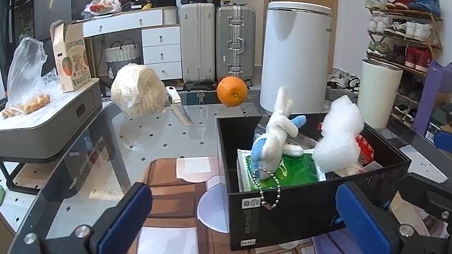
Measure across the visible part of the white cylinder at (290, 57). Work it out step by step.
Actual size ~ 13.0 cm
Endpoints: (263, 55), (328, 60)
Apparent size = sqrt((328 - 263)**2 + (60 - 55)**2) = 65 px
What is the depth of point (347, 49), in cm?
227.4
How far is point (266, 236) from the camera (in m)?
0.16
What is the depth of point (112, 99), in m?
0.38
